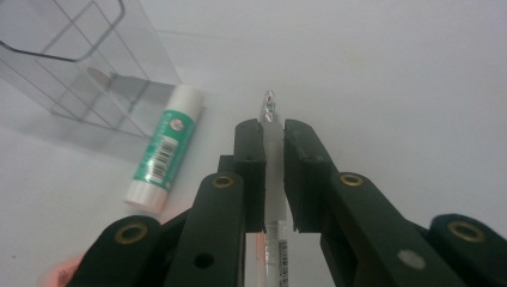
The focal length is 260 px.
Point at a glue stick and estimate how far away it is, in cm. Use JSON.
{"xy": [164, 146], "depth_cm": 17.8}
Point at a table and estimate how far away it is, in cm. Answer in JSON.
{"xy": [388, 90], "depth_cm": 20.6}
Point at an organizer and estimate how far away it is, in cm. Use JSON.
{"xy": [90, 66], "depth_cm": 14.3}
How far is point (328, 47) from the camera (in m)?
0.239
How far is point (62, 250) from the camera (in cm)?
17.6
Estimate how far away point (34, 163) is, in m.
0.219
